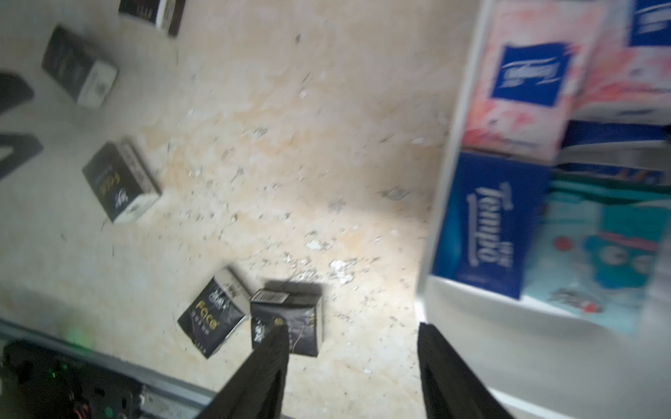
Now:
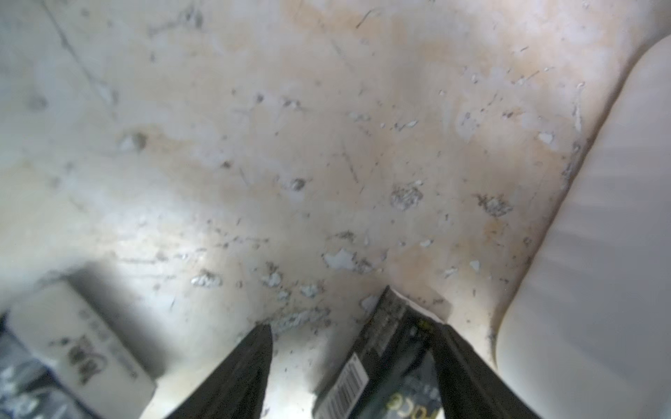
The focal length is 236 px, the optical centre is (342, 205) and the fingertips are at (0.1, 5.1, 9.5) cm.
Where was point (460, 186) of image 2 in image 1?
[366, 190]
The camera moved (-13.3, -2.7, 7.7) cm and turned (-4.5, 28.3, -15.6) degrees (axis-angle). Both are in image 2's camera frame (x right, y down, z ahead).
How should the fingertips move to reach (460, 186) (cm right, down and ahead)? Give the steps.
Same point in image 1: (366, 190)
Lens distortion: small
Corrected for the turn = (366, 190) rotated by (4.5, -28.3, 15.6) degrees = (252, 160)
Disparity in x = 252 - 460 = -208 px
Pixels from centre = 252 - 342 = -90 px
Depth = (focal length · move right - pixels from centre · move ahead) / disparity = (236 · (-13.3) - (-90) · 7.7) / (-208) = (-3138.8 - (-693)) / (-208) = -2445.8 / (-208) = 11.8 cm
Right of the camera = (x - centre x) · depth / focal length = (460 - 342) · 11.8 / 236 = 5.9 cm
Down from the camera = (y - centre y) · depth / focal length = (186 - 205) · 11.8 / 236 = -1.0 cm
From the fingertips = (right, down, depth) - fingertips = (5.9, -1.0, 11.8) - (0.1, 5.1, 9.5) = (5.8, -6.1, 2.3) cm
Is that point where the fingertips would close? no
